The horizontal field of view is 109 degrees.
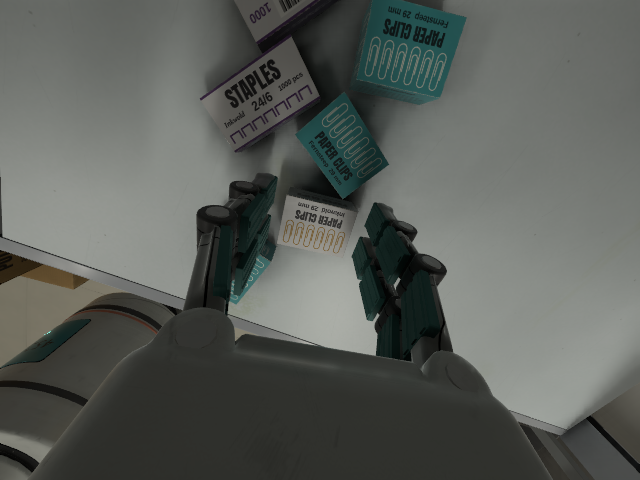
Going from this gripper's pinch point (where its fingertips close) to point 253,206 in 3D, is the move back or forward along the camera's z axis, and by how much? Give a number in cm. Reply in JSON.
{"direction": "back", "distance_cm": 4.4}

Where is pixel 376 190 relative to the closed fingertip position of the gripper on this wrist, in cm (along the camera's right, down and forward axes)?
(4.8, -3.6, 4.1)

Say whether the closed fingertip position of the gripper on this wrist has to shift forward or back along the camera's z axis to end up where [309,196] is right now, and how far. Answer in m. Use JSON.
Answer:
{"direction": "forward", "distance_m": 0.023}

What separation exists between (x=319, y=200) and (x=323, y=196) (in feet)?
0.057

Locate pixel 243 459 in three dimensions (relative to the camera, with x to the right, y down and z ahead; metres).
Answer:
(-0.011, 0.031, 0.033)

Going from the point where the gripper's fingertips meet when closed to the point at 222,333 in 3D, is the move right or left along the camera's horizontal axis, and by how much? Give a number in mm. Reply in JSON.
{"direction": "left", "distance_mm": 20}

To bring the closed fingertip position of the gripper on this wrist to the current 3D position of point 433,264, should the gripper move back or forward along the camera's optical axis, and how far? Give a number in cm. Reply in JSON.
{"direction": "back", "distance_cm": 4.9}

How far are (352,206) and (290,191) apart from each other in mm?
49

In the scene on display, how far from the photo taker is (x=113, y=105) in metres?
0.160

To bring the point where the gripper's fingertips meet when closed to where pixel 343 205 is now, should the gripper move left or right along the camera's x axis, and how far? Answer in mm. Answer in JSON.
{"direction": "right", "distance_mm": 19}

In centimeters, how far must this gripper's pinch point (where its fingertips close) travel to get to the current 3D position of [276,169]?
6.8

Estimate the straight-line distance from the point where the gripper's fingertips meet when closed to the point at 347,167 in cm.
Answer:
4.8

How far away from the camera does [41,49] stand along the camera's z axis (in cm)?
14.7

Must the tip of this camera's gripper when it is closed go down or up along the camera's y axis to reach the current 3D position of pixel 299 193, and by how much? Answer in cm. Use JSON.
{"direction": "up", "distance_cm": 3.0}

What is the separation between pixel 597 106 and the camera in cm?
17.0

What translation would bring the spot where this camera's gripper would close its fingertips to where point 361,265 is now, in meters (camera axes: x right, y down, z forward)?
(0.029, 0.022, 0.004)

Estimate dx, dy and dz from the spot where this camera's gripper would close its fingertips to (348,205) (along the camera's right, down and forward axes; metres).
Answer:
(0.023, -0.022, 0.029)

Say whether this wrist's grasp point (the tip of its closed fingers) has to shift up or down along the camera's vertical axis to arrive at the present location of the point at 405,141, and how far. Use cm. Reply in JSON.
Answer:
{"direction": "up", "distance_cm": 7.0}

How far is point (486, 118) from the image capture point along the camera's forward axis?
0.171 m

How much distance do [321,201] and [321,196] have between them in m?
0.017
